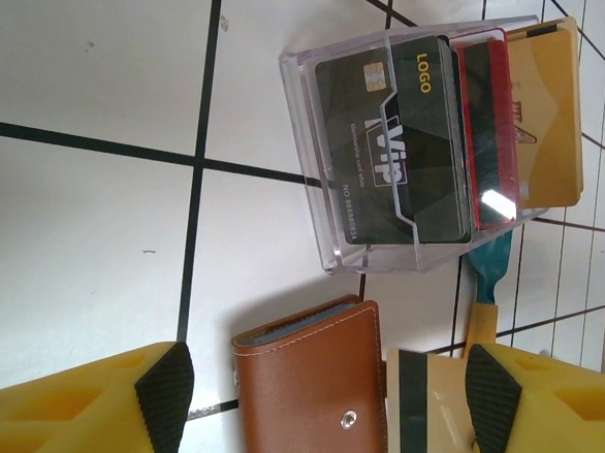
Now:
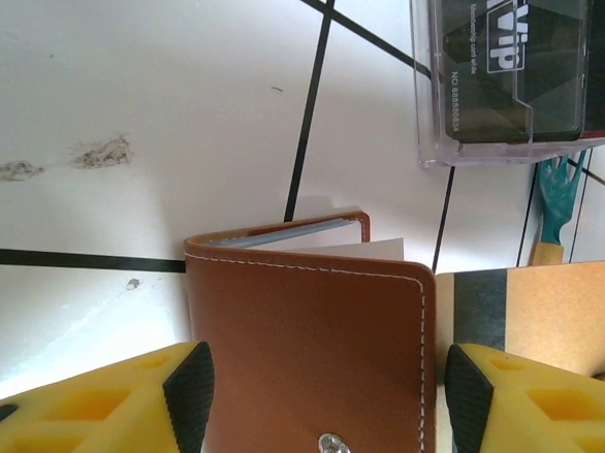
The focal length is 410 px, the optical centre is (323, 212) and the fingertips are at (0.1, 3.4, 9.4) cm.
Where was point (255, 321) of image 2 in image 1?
out of view
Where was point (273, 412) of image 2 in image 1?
out of view
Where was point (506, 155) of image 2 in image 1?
[403, 264]
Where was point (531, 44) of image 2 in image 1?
[409, 161]
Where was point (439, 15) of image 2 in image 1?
[323, 135]
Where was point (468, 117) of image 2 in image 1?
[363, 226]
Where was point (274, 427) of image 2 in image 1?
out of view
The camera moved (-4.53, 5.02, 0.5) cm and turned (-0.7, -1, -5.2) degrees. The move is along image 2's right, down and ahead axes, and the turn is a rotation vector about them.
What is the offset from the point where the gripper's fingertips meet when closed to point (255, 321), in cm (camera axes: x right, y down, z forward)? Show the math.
Same point in image 1: out of view, so can't triangulate
Estimated depth ≈ 10.6 cm
Right of the camera = (x - centre x) · depth / focal length = (255 - 323) · 10.6 / 410 = -1.8 cm
Down from the camera = (y - centre y) · depth / focal length = (321 - 212) · 10.6 / 410 = 2.8 cm
Offset = (right, down, depth) - fingertips = (-1.8, 2.8, 10.6) - (0.1, 3.4, 9.4) = (-1.9, -0.6, 1.2) cm
Between the fingers? maybe
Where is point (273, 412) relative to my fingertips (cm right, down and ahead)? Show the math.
Same point in image 1: out of view, so can't triangulate
Estimated depth ≈ 10.7 cm
Right of the camera = (x - centre x) · depth / focal length = (273 - 323) · 10.7 / 410 = -1.3 cm
Down from the camera = (y - centre y) · depth / focal length = (412 - 212) · 10.7 / 410 = 5.2 cm
Offset = (right, down, depth) - fingertips = (-1.3, 5.2, 10.7) - (0.1, 3.4, 9.4) = (-1.4, 1.8, 1.3) cm
Between the fingers? no
